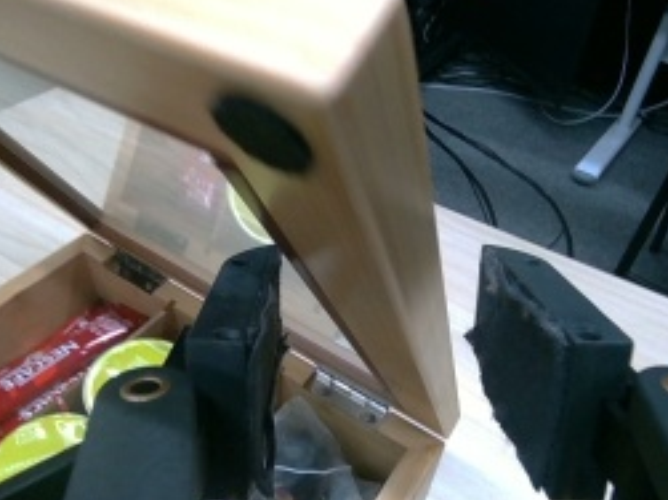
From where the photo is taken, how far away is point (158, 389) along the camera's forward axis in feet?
0.21

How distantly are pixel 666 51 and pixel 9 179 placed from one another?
1806mm

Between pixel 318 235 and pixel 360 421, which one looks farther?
pixel 360 421

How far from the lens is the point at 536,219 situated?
1.52 metres

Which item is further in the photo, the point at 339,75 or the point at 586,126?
the point at 586,126

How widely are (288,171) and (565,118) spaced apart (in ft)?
6.78

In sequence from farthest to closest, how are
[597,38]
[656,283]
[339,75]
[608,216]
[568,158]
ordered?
[597,38] → [568,158] → [608,216] → [656,283] → [339,75]

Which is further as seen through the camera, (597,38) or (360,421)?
(597,38)

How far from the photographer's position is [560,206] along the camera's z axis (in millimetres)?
1567

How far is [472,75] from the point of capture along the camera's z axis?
83.90 inches

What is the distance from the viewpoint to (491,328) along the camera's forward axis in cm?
8.9

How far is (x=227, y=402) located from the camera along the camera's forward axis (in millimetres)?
69

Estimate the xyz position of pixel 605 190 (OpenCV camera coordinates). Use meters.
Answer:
(0.767, -0.169, 1.635)

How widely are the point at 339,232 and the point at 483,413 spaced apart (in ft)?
1.01

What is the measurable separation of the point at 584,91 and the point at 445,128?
56.7 cm

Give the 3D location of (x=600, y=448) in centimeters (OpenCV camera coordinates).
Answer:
(3.3, 2.5, 7.2)

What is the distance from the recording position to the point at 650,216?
3.437 feet

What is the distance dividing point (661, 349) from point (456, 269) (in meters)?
0.15

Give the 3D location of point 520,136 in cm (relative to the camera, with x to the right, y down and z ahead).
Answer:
(58.7, -35.6, 182.4)

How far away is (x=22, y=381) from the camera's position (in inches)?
10.81

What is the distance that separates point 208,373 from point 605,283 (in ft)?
1.40

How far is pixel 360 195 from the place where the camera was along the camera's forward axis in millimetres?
56

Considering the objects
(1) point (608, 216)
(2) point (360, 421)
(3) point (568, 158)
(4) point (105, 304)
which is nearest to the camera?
(2) point (360, 421)
